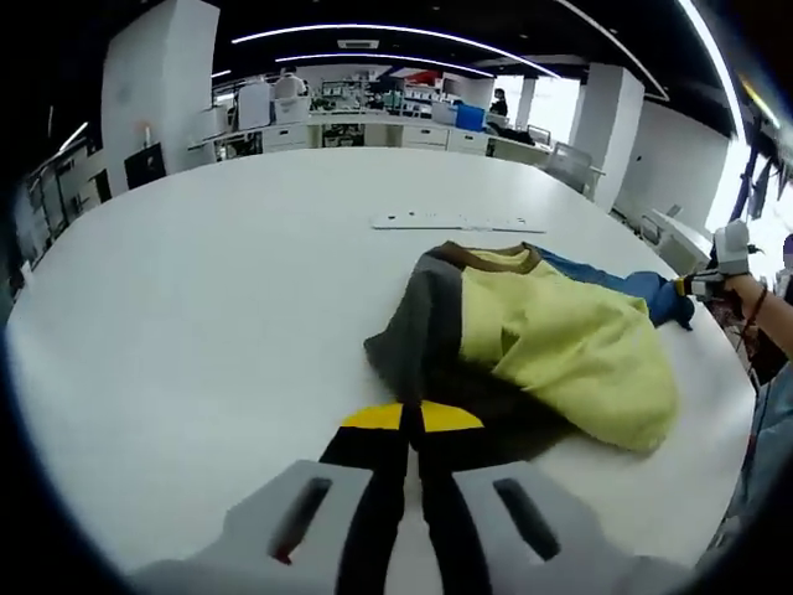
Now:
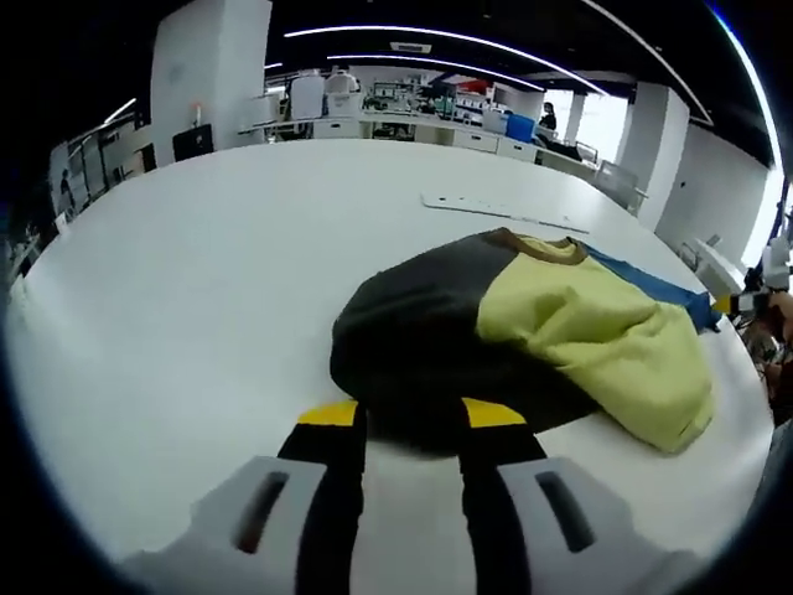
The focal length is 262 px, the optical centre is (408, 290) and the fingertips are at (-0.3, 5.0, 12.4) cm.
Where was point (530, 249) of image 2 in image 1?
[480, 262]
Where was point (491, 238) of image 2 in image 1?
[442, 255]
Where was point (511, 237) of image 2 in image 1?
[460, 252]
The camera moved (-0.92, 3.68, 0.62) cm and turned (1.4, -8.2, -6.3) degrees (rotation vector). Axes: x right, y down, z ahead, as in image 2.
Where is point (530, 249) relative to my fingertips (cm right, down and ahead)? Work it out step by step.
In image 1: (480, 262)
Lens distortion: too large to triangulate
Depth by eye: about 26.7 cm
Right of the camera: about 13.7 cm
Down from the camera: about -4.6 cm
Offset = (right, down, depth) - fingertips = (13.7, -4.6, 26.7) - (-0.3, 5.0, 12.4) = (14.0, -9.6, 14.3) cm
Between the fingers? no
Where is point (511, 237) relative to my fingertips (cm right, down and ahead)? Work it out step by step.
In image 1: (460, 252)
Lens distortion: too large to triangulate
Depth by eye: about 27.8 cm
Right of the camera: about 11.7 cm
Down from the camera: about -6.1 cm
Offset = (right, down, depth) - fingertips = (11.7, -6.1, 27.8) - (-0.3, 5.0, 12.4) = (12.0, -11.1, 15.4) cm
Between the fingers? no
